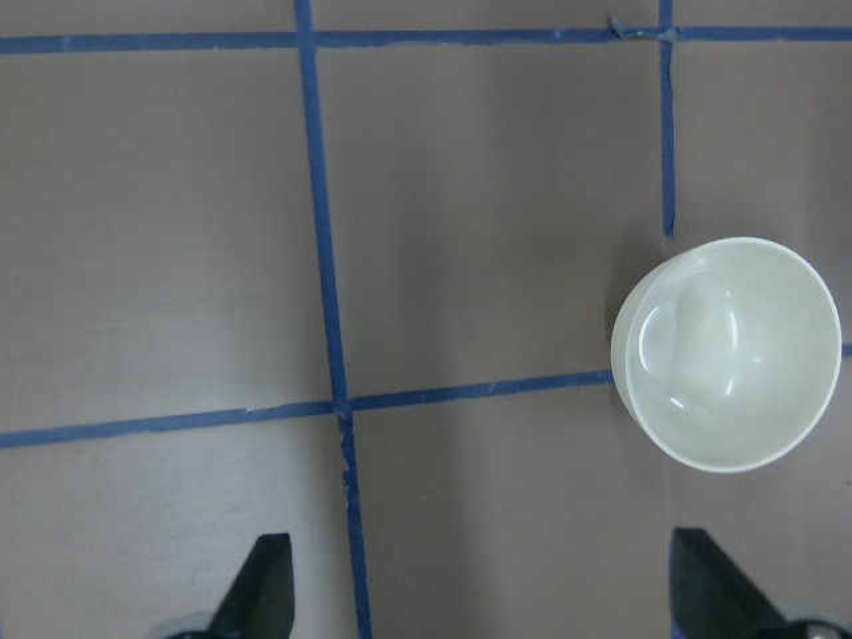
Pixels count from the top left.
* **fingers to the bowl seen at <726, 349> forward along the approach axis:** 294 millimeters
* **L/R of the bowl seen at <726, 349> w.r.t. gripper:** right
